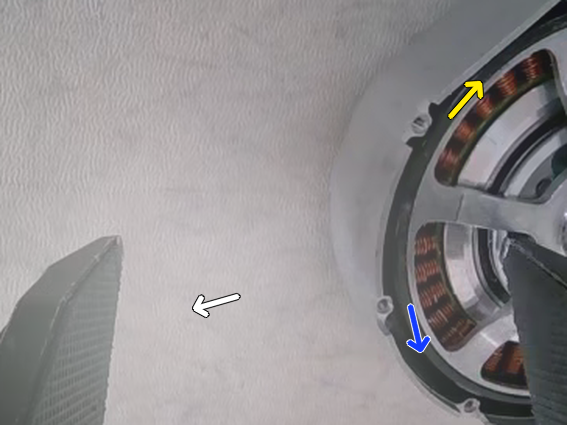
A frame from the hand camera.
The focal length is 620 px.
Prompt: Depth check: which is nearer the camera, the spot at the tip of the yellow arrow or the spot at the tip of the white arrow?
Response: The spot at the tip of the yellow arrow is closer.

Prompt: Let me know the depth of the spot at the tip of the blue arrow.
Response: 0.133 m.

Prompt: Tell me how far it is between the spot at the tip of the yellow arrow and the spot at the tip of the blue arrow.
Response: It's about 0.056 m.

